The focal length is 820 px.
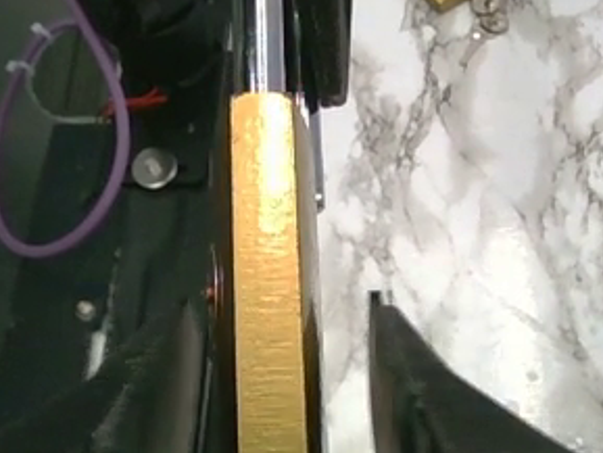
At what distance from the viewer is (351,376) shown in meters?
0.457

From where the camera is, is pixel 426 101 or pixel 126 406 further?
pixel 426 101

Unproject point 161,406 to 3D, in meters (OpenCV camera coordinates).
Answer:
(-0.019, 0.025, 0.114)

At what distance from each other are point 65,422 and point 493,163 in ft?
1.450

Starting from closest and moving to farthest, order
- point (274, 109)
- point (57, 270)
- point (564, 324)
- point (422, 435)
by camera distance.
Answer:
point (422, 435) < point (274, 109) < point (564, 324) < point (57, 270)

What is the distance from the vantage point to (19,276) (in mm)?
509

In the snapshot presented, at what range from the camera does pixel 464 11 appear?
0.564 meters

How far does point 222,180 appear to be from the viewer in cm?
11.6

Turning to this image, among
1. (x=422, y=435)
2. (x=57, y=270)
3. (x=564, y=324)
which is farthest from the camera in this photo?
(x=57, y=270)

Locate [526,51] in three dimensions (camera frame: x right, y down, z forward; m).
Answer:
(0.150, -0.117, 0.543)

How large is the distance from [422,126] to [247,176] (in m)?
0.426

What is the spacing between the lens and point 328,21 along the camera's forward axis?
15.6cm

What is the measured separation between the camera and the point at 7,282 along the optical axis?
50.8 centimetres

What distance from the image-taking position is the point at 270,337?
10.6 cm

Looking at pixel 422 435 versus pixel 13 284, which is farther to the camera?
pixel 13 284

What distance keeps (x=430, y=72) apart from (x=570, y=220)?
0.452ft

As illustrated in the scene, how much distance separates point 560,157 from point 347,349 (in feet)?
0.587

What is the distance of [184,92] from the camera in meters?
0.551

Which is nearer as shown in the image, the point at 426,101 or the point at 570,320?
the point at 570,320

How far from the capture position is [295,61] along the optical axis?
5.44 inches

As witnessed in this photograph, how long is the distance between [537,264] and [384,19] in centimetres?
20.7

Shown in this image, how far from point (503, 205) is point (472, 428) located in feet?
1.373

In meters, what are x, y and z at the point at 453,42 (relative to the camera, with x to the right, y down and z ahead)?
(0.103, -0.125, 0.553)
